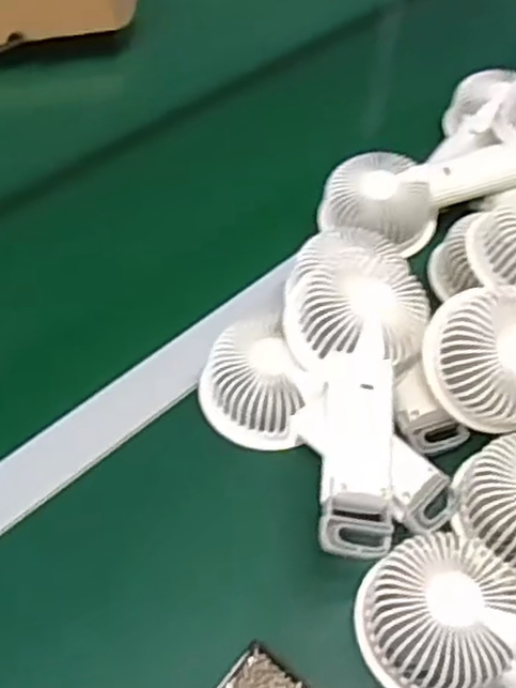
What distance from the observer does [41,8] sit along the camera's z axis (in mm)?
770

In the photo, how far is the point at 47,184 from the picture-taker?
978mm

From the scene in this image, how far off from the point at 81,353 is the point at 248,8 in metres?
0.52

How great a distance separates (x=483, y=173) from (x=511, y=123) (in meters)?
0.06

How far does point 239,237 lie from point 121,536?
77.1 cm

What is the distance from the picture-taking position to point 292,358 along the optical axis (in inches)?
19.53

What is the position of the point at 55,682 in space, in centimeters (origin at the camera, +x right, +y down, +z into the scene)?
(-11.3, 18.8, 44.5)

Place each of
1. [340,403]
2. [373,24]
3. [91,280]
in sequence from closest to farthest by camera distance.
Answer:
[340,403] < [91,280] < [373,24]

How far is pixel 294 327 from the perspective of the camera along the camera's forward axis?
0.50 meters

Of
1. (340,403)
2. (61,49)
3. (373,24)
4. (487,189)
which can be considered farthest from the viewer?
(373,24)

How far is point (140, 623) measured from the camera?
18.29 inches

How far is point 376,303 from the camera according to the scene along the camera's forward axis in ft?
1.56

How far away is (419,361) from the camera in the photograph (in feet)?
1.63

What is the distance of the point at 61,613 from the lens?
0.46m

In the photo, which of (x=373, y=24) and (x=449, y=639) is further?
(x=373, y=24)

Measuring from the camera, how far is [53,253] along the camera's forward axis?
40.35 inches

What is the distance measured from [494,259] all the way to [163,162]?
65.5cm

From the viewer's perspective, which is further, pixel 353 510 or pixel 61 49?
pixel 61 49

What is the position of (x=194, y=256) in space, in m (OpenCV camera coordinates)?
(-0.093, -0.130, 1.160)

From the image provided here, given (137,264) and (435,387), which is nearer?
(435,387)

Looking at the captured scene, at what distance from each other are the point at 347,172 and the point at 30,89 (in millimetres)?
433

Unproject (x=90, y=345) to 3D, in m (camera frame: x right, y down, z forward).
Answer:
(-0.230, 0.001, 1.079)

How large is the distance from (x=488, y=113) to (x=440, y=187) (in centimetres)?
10.4
